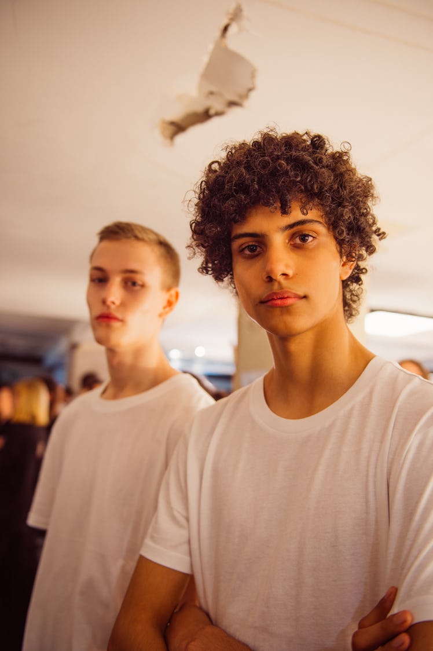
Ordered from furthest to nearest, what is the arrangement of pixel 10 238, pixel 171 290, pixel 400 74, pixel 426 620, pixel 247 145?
pixel 10 238
pixel 400 74
pixel 171 290
pixel 247 145
pixel 426 620

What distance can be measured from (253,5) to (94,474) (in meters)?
1.84

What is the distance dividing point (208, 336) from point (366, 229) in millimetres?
10112

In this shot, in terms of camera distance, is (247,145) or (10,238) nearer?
(247,145)

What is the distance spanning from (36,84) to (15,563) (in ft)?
9.14

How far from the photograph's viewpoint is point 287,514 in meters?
0.99

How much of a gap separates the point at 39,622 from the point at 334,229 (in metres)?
1.55

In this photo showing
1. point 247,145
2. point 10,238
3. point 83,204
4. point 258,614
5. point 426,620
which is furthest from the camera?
point 10,238

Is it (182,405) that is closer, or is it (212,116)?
(182,405)

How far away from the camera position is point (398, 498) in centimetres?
83

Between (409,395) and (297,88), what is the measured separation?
195cm

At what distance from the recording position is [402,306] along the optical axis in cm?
705

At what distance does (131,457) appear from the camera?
1530 mm

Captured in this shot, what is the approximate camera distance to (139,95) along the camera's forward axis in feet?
8.31

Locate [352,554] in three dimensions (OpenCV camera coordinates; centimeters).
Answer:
(25, 42, 90)

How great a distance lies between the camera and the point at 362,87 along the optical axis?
2322mm

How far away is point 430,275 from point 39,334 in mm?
9546

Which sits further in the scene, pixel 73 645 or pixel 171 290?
pixel 171 290

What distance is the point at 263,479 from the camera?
1043 mm

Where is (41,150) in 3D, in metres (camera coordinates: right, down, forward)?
(-1.15, -1.15, 3.20)

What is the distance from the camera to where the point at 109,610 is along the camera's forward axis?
1.40 metres

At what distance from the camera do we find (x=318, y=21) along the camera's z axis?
1934 millimetres

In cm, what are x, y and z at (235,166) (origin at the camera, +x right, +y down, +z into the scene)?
(5, -40, 121)
